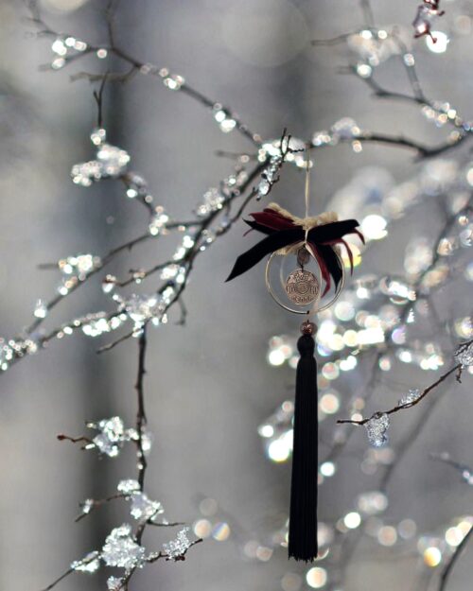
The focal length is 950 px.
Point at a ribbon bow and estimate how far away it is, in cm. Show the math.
Location: (298, 236)
Endpoints: (240, 254), (363, 242)
Size in pixels = √((363 - 240)² + (254 - 242)²) = 124 px
Actual size ≈ 6.2 cm
Distance from the camera = focal length · actual size / size in pixels = 950 · 6.2 / 124 = 47.5 cm
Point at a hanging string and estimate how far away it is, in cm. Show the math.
Location: (307, 188)
Endpoints: (306, 245), (307, 144)
Size in pixels = √((307 - 306)² + (245 - 144)²) = 101 px
Actual size ≈ 5.2 cm
Distance from the camera = focal length · actual size / size in pixels = 950 · 5.2 / 101 = 48.9 cm
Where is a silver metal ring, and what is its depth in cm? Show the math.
Location: (317, 302)
Endpoints: (266, 287), (341, 288)
Size in pixels = √((341 - 266)² + (288 - 287)²) = 75 px
Actual size ≈ 3.9 cm
Distance from the camera = focal length · actual size / size in pixels = 950 · 3.9 / 75 = 49.4 cm
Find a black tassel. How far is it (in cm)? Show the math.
Location: (304, 453)
Endpoints: (302, 559), (307, 322)
Size in pixels = √((307 - 302)² + (559 - 322)²) = 237 px
Actual size ≈ 12.2 cm
Distance from the camera = focal length · actual size / size in pixels = 950 · 12.2 / 237 = 48.9 cm
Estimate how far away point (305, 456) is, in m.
0.489
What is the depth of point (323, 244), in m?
0.479
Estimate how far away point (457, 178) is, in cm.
65.0
